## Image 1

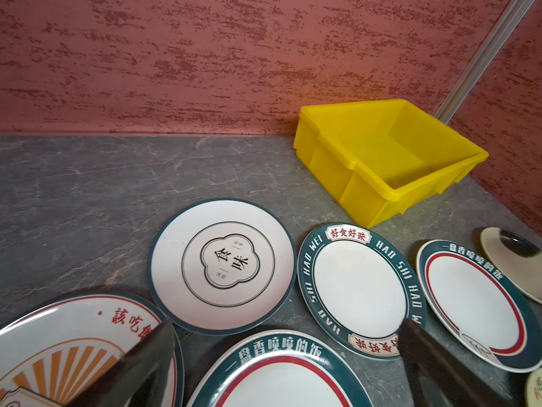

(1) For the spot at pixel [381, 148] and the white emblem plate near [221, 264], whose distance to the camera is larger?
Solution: the spot at pixel [381, 148]
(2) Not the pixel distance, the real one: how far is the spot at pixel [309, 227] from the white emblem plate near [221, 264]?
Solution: roughly 149 mm
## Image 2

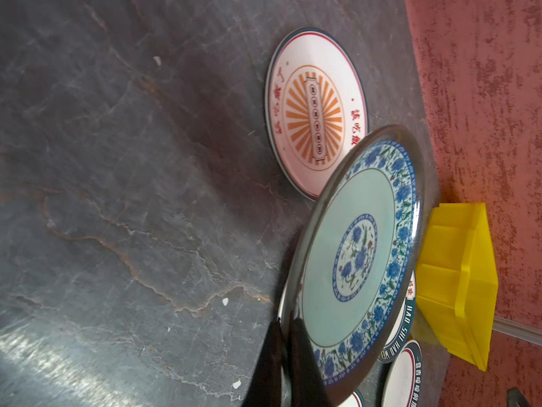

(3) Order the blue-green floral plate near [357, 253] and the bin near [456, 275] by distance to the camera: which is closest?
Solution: the blue-green floral plate
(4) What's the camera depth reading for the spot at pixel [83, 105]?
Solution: roughly 150 mm
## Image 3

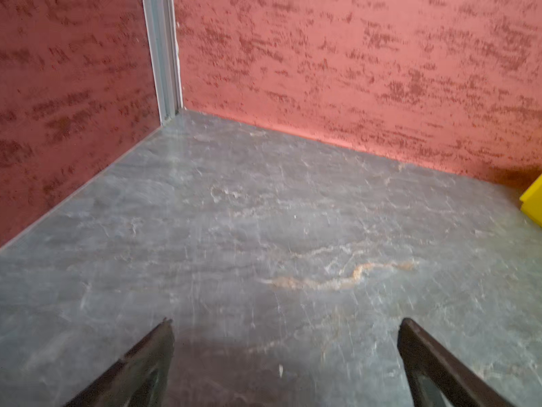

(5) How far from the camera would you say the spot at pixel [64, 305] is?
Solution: roughly 176 mm
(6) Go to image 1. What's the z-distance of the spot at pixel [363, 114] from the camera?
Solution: roughly 527 mm
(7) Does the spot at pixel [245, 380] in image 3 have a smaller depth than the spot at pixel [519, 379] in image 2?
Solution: yes
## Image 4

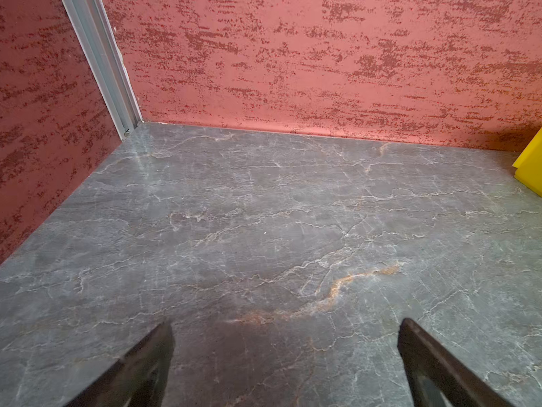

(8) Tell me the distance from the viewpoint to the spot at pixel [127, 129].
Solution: roughly 437 mm
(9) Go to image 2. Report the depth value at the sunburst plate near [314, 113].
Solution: roughly 268 mm
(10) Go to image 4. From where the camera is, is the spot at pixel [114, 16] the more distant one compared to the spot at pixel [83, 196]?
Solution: yes
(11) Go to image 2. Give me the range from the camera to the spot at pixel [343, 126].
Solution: roughly 306 mm
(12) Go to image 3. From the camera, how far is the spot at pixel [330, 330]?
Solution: roughly 184 mm
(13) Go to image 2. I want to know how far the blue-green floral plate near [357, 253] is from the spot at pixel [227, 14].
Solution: roughly 217 mm
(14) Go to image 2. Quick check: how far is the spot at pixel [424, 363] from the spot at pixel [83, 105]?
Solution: roughly 776 mm
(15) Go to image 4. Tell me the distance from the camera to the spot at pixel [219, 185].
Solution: roughly 309 mm
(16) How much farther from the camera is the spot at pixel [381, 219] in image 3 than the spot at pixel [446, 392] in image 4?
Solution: 231 mm
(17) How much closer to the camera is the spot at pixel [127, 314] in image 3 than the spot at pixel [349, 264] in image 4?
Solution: 51 mm
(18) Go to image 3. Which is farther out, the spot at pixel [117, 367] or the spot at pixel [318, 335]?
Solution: the spot at pixel [318, 335]
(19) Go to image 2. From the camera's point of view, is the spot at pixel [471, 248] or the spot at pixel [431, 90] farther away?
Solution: the spot at pixel [431, 90]
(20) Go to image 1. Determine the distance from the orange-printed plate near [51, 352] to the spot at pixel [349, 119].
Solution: roughly 563 mm
